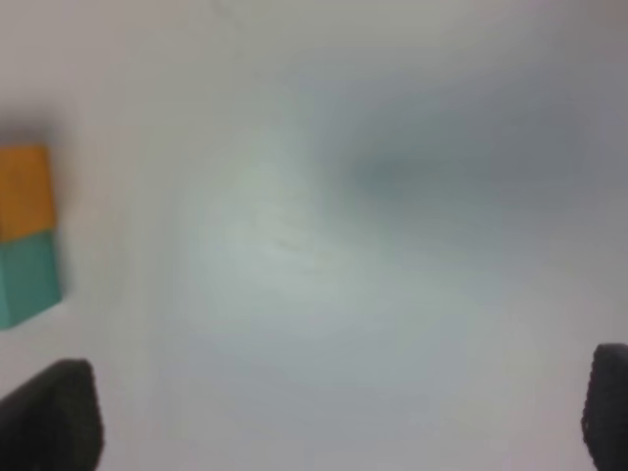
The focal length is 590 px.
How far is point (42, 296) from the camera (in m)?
0.276
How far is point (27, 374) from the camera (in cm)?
29.3
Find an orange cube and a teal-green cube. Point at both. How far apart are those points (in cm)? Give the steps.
Orange cube: pixel (26, 203), depth ≈ 26.1 cm
Teal-green cube: pixel (35, 247), depth ≈ 26.8 cm
Gap across the image ≈ 1.9 cm
Depth gap = 26.8 − 26.1 = 0.7 cm
Straight-line distance = √(gap across the image² + depth gap²) = √(1.9² + 0.7²) = 2.0 cm
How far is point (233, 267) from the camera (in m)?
0.268
